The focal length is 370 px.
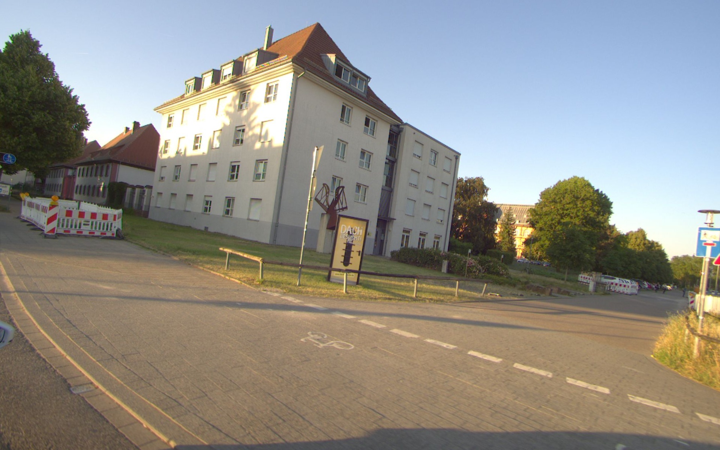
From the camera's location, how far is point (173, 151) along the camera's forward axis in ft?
122

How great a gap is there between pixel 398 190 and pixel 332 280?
23485mm

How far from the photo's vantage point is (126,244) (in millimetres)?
14693

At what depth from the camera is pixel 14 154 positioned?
76.6ft

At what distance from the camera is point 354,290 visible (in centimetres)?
1070

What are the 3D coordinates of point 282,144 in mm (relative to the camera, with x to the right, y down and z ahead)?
(-5232, -5802, 24568)

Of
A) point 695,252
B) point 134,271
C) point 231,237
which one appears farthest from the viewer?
point 231,237

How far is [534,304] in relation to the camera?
52.3ft

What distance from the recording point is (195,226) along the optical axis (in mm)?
32183

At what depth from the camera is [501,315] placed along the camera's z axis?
1076 centimetres

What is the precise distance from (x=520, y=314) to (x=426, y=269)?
13.8 meters

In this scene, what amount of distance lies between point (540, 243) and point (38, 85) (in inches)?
2774

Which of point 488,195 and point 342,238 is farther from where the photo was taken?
point 488,195

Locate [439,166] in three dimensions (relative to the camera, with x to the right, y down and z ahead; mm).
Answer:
(8186, -6901, 38894)

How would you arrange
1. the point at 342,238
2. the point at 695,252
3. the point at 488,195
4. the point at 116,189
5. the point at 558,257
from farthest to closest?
the point at 488,195
the point at 116,189
the point at 558,257
the point at 342,238
the point at 695,252

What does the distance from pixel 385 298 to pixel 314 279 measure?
8.40 feet

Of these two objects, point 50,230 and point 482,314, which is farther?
point 50,230

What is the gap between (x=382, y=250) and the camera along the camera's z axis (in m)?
34.6

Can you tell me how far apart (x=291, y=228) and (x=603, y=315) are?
1849 cm

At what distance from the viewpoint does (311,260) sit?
61.5 ft

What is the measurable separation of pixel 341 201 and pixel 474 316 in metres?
20.2

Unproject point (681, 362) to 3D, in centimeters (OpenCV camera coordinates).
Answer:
(640, 247, 742)

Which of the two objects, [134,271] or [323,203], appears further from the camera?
[323,203]
